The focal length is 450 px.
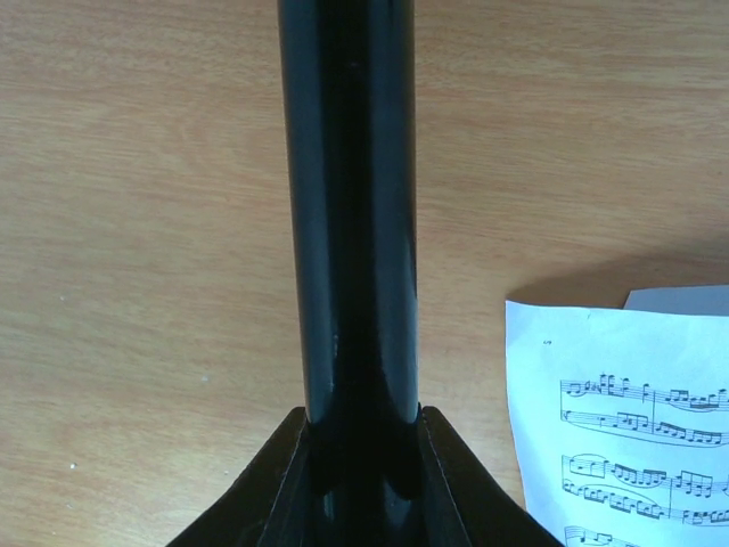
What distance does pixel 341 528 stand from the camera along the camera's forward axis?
3.09 inches

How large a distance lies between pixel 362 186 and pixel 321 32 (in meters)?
0.023

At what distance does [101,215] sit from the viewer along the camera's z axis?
0.256 meters

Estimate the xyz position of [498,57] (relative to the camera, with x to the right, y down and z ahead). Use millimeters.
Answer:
(66, -103, 215)

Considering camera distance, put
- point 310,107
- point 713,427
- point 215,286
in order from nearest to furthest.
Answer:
1. point 310,107
2. point 713,427
3. point 215,286

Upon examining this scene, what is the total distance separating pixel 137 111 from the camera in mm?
244

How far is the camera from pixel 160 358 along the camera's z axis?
0.266 metres

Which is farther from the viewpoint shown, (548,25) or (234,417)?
(234,417)

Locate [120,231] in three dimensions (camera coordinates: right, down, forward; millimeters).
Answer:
(-139, -22, 256)

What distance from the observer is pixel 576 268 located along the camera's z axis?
0.226 metres

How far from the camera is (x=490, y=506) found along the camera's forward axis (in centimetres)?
5.5

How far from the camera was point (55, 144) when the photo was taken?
0.253 m

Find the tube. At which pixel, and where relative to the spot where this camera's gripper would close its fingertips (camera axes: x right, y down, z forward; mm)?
(346, 228), offset (-3, -40, -26)

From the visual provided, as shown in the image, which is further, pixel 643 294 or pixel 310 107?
pixel 643 294

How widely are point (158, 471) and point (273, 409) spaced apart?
90 mm

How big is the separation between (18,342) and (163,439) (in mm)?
110

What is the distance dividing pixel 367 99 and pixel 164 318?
233 mm

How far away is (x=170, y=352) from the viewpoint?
26.4cm
